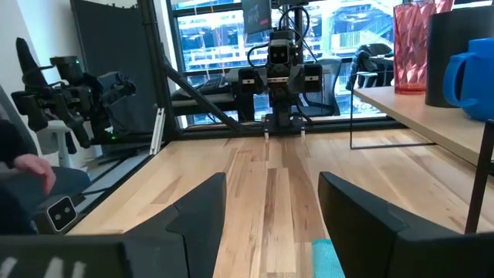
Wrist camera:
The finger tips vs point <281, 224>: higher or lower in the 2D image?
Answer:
The finger tips are higher in the 2D image.
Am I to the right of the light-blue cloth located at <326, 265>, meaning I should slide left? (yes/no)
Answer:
no
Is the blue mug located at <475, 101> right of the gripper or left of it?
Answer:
Hmm, right.
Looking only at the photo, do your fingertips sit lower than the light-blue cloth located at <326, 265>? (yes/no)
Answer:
No.
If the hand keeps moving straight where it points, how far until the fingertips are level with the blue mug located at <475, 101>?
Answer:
About 18.7 centimeters along the axis.
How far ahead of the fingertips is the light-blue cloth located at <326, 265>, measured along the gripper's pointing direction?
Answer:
Estimated 12.2 centimeters.
